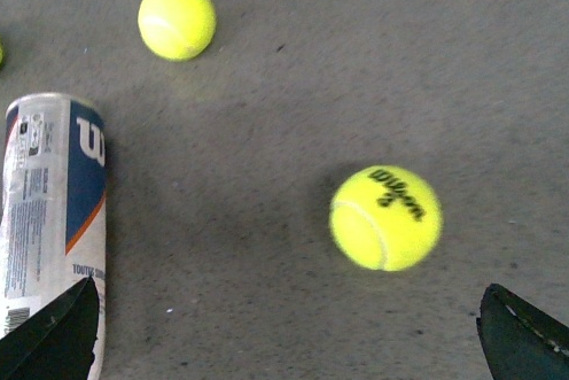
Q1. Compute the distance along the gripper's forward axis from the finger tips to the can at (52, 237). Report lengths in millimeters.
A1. 170 millimeters

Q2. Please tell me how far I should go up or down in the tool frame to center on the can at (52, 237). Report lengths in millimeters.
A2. down by 108 millimeters

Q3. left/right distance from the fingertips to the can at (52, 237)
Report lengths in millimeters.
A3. left by 135 millimeters

